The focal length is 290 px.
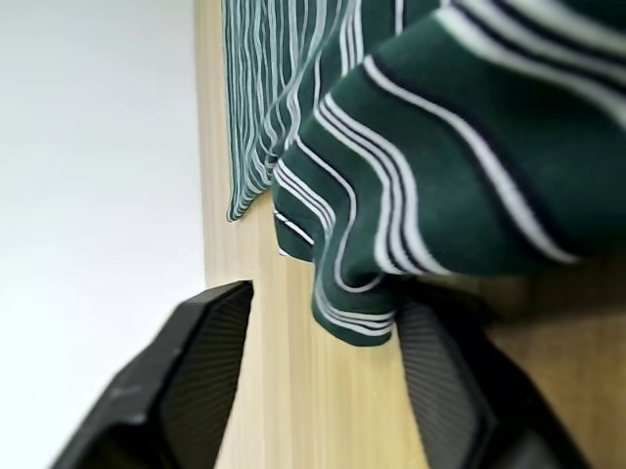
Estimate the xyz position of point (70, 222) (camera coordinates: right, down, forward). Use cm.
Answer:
(-45.2, -5.6, 54.1)

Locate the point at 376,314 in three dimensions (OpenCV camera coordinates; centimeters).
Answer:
(1.7, 1.8, 8.6)

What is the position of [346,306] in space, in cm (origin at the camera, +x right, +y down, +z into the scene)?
(0.8, 1.6, 8.6)

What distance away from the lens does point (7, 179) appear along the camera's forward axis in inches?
19.66

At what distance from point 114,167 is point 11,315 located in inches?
12.30

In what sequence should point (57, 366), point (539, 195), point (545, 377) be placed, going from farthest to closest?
point (57, 366) → point (545, 377) → point (539, 195)

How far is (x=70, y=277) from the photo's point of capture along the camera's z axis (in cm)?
54.1

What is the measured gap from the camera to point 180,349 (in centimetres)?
6.2

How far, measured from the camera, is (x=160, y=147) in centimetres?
61.7

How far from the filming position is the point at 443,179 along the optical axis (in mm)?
62

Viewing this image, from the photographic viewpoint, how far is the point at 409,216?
0.215ft

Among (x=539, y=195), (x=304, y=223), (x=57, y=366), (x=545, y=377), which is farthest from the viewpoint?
(x=57, y=366)

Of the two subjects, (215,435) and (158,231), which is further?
(158,231)

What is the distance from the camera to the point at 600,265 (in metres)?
0.061

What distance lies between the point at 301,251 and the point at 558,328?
0.297ft

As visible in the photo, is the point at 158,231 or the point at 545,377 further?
the point at 158,231

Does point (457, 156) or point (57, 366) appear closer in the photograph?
point (457, 156)

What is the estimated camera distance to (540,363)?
0.073m

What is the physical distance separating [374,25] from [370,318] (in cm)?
8.6

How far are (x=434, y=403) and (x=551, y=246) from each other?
40 mm

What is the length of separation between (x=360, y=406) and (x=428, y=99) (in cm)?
12.8

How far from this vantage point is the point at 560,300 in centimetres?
6.8

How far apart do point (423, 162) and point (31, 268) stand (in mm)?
693
